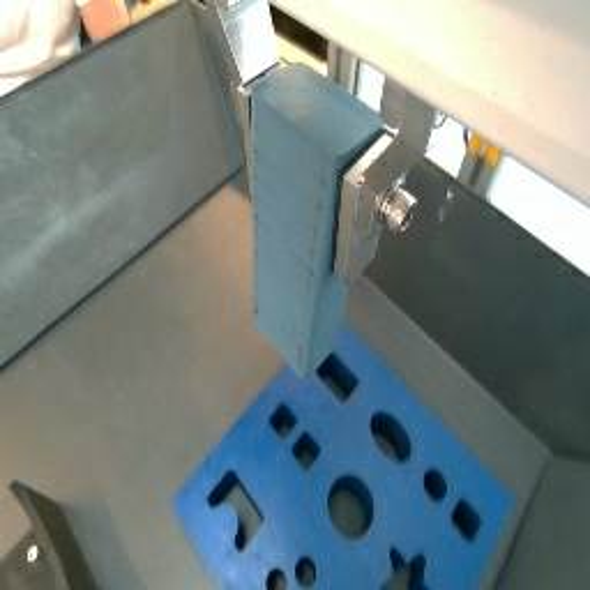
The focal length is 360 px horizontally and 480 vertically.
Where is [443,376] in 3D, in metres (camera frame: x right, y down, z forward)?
(0.190, 0.076, 0.439)

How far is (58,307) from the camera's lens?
18.92 inches

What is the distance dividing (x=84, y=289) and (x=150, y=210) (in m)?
0.124

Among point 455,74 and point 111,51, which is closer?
point 455,74

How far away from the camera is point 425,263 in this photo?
1.404 ft

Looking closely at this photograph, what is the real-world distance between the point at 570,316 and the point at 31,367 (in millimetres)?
603

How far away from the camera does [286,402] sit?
37.6 cm

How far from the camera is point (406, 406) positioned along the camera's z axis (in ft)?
1.220

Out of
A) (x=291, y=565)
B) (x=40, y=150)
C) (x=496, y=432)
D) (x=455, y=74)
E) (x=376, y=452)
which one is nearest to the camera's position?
(x=455, y=74)

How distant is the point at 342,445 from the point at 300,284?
0.245 meters

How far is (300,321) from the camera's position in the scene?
15.8 centimetres

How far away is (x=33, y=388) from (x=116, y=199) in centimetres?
21.3

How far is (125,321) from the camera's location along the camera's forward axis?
479 millimetres

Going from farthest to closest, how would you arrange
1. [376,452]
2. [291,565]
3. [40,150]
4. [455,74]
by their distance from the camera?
[40,150] → [376,452] → [291,565] → [455,74]

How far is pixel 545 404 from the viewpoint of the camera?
0.381 metres

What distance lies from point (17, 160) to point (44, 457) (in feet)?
0.910

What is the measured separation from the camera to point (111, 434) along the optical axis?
413 millimetres

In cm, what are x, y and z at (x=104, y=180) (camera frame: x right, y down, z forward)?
(-25.8, -12.0, 50.2)

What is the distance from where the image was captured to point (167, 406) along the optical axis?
1.400ft

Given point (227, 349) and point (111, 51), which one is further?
point (111, 51)

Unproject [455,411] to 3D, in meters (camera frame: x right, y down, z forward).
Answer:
(0.196, 0.103, 0.420)

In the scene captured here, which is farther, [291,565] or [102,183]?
[102,183]

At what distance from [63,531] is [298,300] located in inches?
13.60
